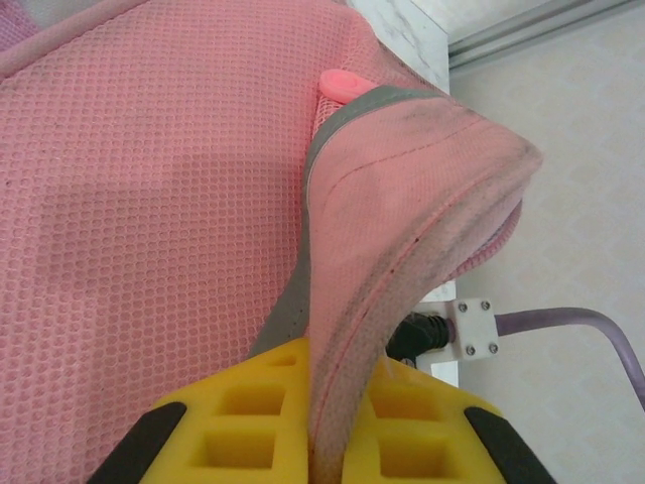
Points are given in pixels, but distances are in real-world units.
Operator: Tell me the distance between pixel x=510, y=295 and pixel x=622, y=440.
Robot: Approx. 8 inches
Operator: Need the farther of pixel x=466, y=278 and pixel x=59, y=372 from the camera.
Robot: Pixel x=466, y=278
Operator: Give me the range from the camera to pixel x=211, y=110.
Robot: Approx. 6 inches
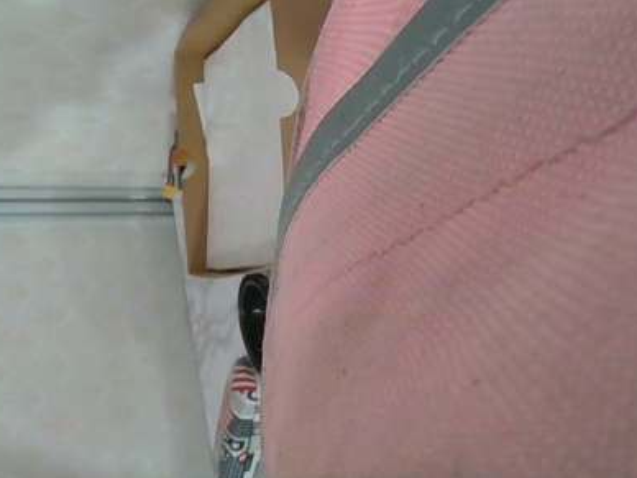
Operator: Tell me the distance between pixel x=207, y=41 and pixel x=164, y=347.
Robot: Approx. 17 inches
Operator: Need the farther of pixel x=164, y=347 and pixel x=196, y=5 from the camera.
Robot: Pixel x=164, y=347
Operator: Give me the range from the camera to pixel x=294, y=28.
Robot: Approx. 17 inches
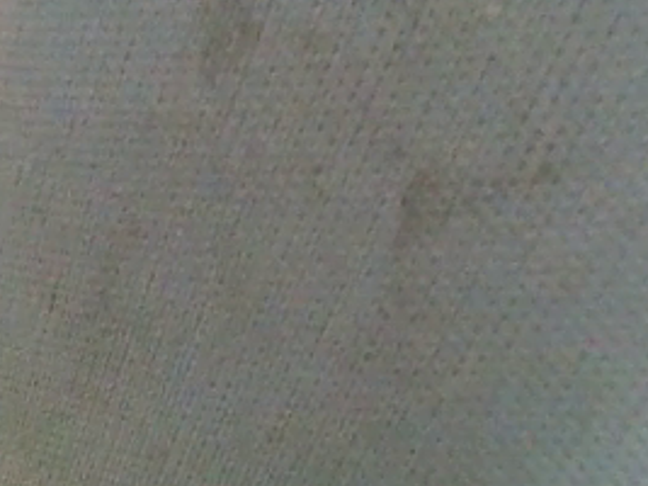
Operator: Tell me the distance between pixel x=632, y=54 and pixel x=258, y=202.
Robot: Approx. 1 inch
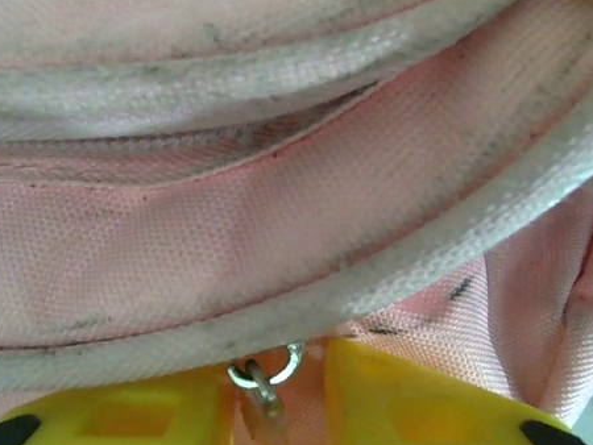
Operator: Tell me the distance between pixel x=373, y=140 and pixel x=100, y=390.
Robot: Approx. 2 inches
